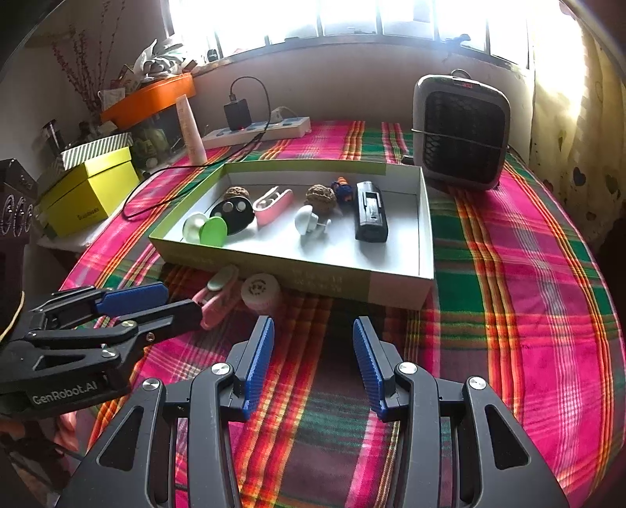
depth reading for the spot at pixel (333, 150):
349 mm
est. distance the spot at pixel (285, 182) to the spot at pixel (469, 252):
215 mm
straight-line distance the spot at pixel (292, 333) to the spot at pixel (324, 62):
585 mm
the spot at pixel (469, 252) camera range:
176 mm
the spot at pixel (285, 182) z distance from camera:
278 mm
